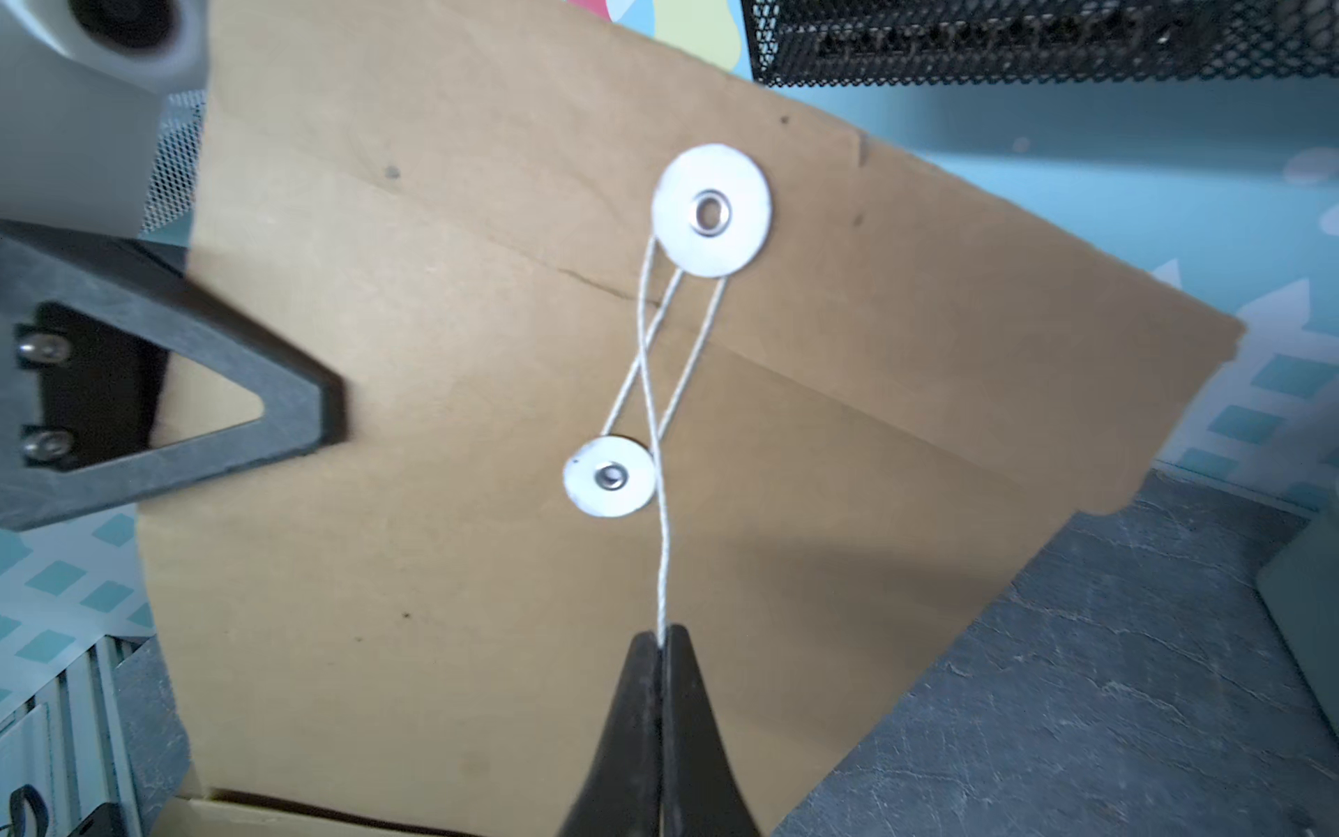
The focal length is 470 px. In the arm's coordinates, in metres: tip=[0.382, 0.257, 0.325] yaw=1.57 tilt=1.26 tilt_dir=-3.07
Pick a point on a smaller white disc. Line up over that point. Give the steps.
Smaller white disc: at (611, 469)
Going straight down, the gripper lands: below the picture
Gap right in the picture ~ -0.011 m
Gap up in the picture ~ 0.041 m
Picture right, in the arm's axes = (cos(yaw), sin(yaw)) = (cos(1.57), sin(1.57)) = (0.001, 1.000)
Picture up, in the arm's axes = (-sin(yaw), cos(yaw)) = (-1.000, 0.001)
Move = gap right * picture right + gap up * picture up = -0.011 * (0.001, 1.000) + 0.041 * (-1.000, 0.001) = (-0.041, -0.011) m
Goal = tip + move = (0.382, 0.257) + (-0.041, -0.011) = (0.341, 0.246) m
Distance to move = sqrt((-0.041)**2 + (-0.011)**2) = 0.042 m
Already lined up (within 0.02 m)? 0.042 >= 0.02, so no
